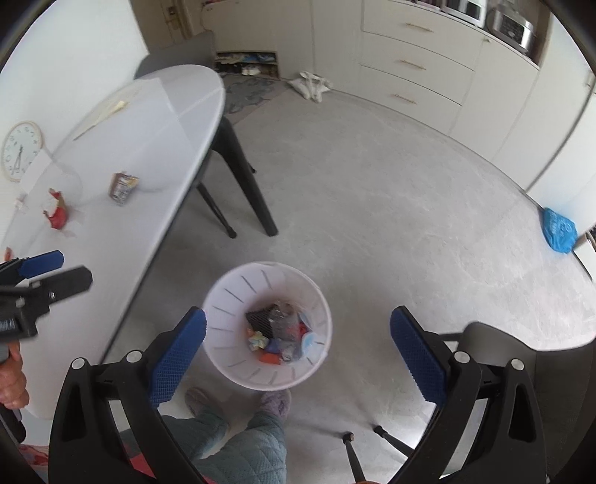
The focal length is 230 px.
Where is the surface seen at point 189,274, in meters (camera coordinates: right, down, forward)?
(-0.522, 0.143, 1.026)

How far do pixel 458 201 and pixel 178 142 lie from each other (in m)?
1.418

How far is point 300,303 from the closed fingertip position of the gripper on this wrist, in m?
0.475

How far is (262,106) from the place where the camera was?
161.1cm

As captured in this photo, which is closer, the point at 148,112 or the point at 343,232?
the point at 148,112

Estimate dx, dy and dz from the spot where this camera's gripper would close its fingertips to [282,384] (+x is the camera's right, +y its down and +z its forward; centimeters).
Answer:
(-2.8, 21.9, 23.8)

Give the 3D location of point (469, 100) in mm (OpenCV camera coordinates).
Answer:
(1146, -965, 967)

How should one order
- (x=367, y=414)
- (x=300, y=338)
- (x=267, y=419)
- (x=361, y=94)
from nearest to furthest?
(x=300, y=338) < (x=267, y=419) < (x=367, y=414) < (x=361, y=94)

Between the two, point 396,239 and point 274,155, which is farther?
point 274,155

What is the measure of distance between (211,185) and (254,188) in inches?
24.81

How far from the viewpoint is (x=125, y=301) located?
213mm

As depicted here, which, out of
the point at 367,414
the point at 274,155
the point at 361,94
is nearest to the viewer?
the point at 367,414

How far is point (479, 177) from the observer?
3.904ft

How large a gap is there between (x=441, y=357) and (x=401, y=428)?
103.6 centimetres

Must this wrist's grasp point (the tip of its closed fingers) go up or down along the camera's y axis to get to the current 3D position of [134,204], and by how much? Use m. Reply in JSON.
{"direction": "up", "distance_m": 0.096}

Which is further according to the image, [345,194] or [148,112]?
[345,194]

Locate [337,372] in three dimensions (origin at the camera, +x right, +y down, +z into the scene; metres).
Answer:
(0.161, 0.509, 0.815)

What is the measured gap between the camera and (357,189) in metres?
1.182

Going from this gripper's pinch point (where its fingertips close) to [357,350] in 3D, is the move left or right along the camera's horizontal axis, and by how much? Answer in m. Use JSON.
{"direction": "right", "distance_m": 0.244}

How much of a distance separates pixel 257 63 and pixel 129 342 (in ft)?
8.507

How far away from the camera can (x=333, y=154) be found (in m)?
1.306

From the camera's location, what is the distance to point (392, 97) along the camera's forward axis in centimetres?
136.4

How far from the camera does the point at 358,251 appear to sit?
1.031 meters

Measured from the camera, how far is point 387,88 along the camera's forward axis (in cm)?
132.5

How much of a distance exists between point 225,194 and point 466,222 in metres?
1.394

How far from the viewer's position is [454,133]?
4.128ft

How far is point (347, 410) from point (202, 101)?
111.1cm
